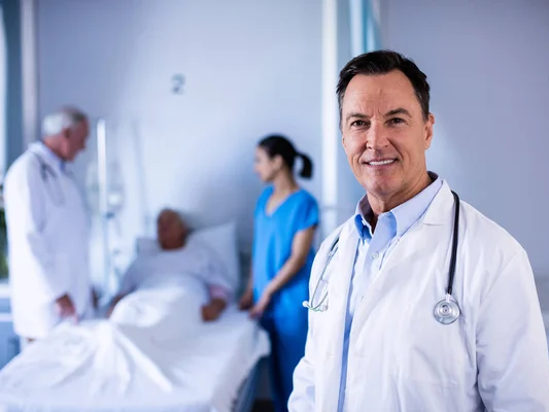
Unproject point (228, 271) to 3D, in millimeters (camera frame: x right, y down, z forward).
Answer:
(-247, 348, 2905)

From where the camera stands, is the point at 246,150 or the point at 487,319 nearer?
the point at 487,319

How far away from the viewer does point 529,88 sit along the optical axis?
64.7 inches

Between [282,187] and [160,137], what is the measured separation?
906 mm

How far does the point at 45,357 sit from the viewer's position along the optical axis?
6.60ft

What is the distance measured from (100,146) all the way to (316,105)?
1.20 m

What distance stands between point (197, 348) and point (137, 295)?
44 cm

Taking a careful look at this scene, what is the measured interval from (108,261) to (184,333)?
98 cm

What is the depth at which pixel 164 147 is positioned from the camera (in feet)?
10.2

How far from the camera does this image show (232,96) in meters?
3.05

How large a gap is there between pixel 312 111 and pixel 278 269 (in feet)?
3.06

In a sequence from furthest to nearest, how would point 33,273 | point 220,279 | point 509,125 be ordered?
point 220,279 → point 33,273 → point 509,125

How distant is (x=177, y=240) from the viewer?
116 inches

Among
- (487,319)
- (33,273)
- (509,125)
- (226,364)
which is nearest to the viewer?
(487,319)

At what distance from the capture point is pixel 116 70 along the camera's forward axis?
3133 mm

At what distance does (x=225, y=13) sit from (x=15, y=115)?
137 centimetres

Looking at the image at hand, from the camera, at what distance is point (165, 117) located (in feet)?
10.2

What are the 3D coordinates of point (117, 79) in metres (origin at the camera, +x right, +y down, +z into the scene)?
(-0.90, -0.72, 3.13)

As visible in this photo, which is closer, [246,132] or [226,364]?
[226,364]

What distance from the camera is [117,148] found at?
123 inches

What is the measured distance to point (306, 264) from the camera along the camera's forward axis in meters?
2.56

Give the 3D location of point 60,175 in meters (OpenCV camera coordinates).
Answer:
(-1.01, -0.14, 2.58)

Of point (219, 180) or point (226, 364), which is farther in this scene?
point (219, 180)
